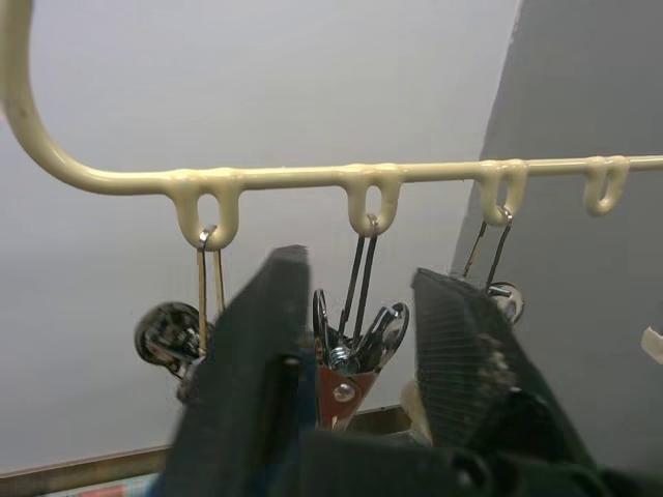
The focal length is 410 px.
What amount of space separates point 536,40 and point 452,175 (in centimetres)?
74.3

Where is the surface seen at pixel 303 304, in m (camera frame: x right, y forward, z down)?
(-0.004, 0.075, 0.010)

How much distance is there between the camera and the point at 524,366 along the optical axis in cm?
6.6

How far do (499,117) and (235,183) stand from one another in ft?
2.837

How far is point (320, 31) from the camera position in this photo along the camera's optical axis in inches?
28.60

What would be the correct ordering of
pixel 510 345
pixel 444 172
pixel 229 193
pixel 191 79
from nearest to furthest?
pixel 510 345 < pixel 229 193 < pixel 444 172 < pixel 191 79

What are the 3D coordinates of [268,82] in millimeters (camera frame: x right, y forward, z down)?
(-103, 725, -295)

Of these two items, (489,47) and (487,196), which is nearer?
(487,196)

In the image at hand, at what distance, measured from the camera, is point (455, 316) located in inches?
3.20

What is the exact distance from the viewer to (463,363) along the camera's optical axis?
2.87 inches

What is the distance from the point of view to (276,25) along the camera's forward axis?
0.700 m

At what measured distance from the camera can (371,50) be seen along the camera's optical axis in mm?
766

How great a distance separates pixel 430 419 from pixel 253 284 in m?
0.043

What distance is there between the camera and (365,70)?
2.539 ft

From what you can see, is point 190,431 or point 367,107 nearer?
point 190,431

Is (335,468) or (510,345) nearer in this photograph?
(335,468)

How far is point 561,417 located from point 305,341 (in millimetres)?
42

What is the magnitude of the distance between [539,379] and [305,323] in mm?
39

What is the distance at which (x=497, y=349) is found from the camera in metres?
0.069

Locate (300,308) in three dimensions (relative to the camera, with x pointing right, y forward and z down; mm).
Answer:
(-5, 74, 11)

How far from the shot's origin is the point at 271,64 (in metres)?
0.718

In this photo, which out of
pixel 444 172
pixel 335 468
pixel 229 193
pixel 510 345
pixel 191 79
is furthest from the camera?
pixel 191 79

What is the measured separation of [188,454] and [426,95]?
87.9 cm
